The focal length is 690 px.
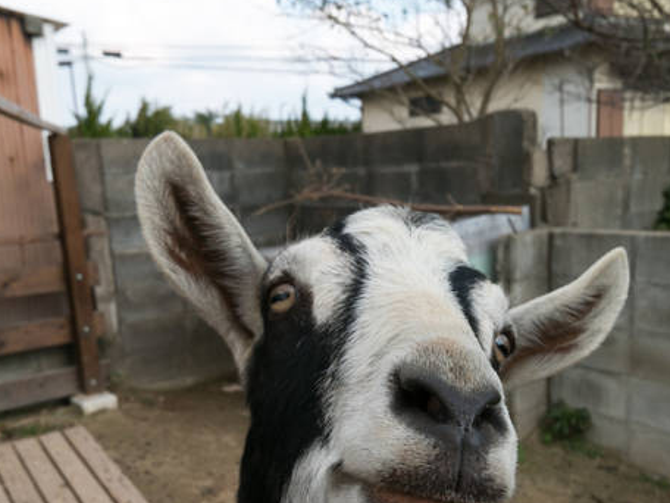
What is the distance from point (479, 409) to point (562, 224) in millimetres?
5408

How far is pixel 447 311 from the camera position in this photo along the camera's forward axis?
1361mm

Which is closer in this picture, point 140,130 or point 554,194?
point 554,194

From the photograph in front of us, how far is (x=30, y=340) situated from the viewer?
21.5 feet

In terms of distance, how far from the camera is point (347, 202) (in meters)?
7.74

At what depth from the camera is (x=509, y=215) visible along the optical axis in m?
5.68

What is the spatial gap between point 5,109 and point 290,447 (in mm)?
1013

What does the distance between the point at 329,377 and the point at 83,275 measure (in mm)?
5902

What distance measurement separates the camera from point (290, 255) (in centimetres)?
172

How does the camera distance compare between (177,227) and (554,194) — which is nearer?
(177,227)

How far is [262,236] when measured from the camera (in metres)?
7.99

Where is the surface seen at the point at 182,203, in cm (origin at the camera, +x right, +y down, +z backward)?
(-36, -11, -171)

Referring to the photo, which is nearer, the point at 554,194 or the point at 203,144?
the point at 554,194

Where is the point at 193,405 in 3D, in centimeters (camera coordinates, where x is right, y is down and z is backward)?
(-145, 159, -701)

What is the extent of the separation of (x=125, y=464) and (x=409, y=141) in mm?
3967

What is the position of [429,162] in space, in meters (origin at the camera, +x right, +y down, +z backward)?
(0.91, -0.82, -6.76)

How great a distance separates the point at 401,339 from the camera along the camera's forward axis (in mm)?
1264

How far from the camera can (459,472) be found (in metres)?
1.10

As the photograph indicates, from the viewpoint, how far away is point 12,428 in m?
6.29

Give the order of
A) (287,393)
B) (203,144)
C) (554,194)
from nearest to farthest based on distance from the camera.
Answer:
1. (287,393)
2. (554,194)
3. (203,144)

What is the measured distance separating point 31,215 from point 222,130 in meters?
2.85

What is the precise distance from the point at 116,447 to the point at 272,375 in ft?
16.1

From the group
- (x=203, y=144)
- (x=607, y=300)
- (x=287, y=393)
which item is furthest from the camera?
(x=203, y=144)
